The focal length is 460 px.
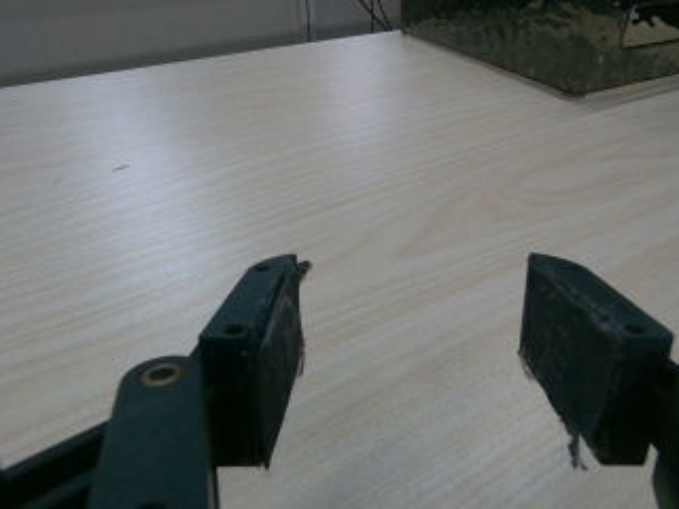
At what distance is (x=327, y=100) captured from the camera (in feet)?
1.161

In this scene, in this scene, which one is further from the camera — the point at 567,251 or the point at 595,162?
the point at 595,162

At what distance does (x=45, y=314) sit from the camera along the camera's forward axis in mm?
183

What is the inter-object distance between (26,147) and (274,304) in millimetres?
292

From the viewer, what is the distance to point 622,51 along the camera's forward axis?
336 mm

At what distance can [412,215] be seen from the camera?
230 mm

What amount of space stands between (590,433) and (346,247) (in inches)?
5.75

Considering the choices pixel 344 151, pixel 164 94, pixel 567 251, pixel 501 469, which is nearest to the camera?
pixel 501 469

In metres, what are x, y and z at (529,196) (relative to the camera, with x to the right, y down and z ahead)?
(0.103, -0.032, 0.242)

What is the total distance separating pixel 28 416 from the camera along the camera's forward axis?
0.488 feet

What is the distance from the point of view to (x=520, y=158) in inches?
10.92

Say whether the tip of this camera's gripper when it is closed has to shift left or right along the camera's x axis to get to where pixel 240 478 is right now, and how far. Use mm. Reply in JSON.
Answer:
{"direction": "left", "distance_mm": 46}

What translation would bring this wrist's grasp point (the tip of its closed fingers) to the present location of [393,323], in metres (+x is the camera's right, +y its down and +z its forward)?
(0.002, 0.019, 0.061)

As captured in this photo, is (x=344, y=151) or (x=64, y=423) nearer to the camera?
(x=64, y=423)

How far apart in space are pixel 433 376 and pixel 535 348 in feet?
0.213

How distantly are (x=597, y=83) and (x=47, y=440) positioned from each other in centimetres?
40.1

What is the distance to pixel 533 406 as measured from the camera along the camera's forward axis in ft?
0.470

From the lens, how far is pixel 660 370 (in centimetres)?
6.6

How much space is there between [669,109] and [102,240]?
400mm

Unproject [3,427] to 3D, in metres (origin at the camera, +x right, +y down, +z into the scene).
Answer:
(-0.101, 0.052, 0.147)

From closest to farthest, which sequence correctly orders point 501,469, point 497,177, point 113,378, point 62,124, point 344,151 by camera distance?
point 501,469 → point 113,378 → point 497,177 → point 344,151 → point 62,124

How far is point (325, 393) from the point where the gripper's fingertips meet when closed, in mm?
59

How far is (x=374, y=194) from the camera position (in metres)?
0.246

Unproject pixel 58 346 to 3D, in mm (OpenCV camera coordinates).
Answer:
(-99, 33, 171)

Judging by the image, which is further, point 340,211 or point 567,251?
point 340,211

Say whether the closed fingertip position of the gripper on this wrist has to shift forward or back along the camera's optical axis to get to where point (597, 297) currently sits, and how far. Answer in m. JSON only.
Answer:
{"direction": "back", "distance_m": 0.036}

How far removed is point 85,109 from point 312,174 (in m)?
0.200
